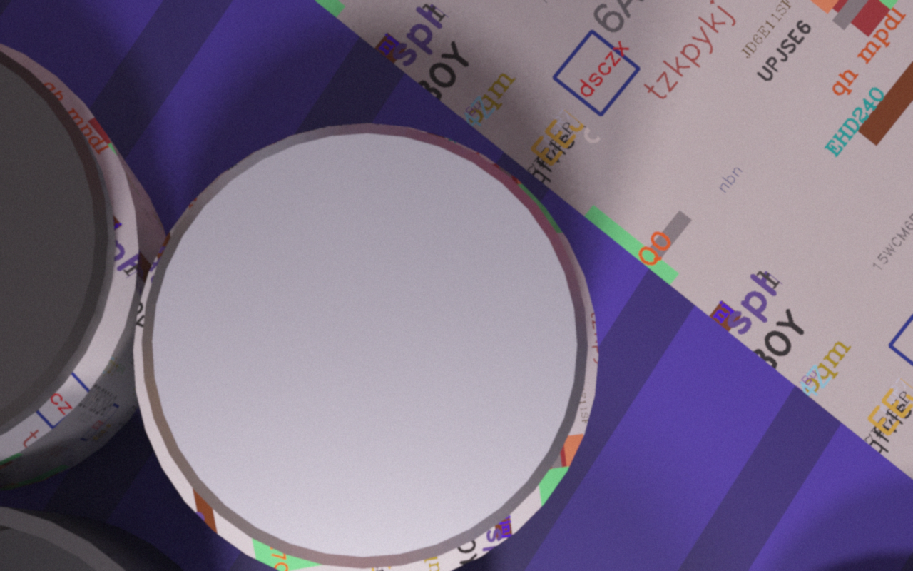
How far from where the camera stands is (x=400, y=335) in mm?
406

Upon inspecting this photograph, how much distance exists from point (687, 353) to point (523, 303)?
0.12 m

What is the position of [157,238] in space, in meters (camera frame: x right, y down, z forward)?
(-0.059, -0.009, 0.482)

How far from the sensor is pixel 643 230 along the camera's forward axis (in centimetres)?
52.2

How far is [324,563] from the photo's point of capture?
0.40 meters

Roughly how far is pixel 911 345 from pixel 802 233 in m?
0.03

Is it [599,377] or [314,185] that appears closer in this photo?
[314,185]

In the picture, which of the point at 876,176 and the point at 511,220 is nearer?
the point at 511,220

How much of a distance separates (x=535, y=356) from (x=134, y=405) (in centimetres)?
12.6

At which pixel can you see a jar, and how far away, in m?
(365, 352), 0.406 m

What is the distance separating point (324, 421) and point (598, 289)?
0.13m

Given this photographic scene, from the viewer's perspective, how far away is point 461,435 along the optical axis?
1.327 ft

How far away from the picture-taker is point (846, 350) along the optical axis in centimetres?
52.0

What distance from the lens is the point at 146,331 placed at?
1.333 ft

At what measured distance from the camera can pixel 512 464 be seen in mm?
404

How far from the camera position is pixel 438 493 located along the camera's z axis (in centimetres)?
40.3

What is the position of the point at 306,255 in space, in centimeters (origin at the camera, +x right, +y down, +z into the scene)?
(-2.5, -0.5, 40.7)
